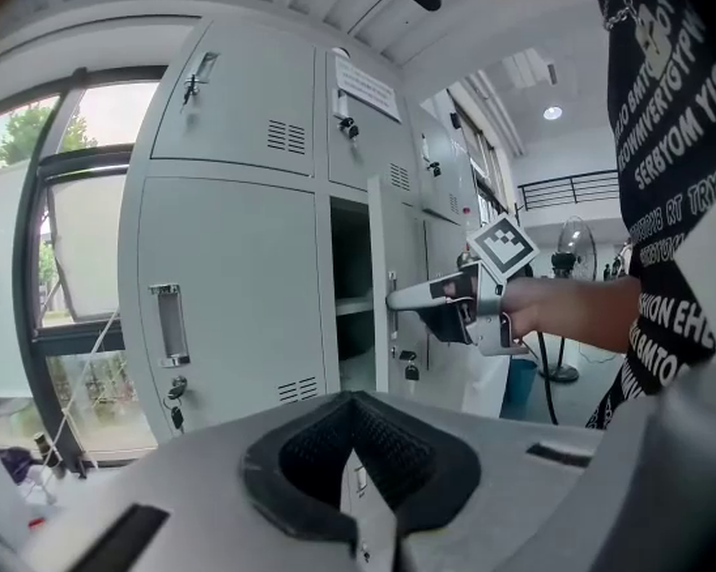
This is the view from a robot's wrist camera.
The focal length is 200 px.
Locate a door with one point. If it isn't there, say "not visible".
(380,276)

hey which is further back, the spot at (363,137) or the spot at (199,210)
The spot at (363,137) is further away.

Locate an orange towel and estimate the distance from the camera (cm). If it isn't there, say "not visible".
not visible

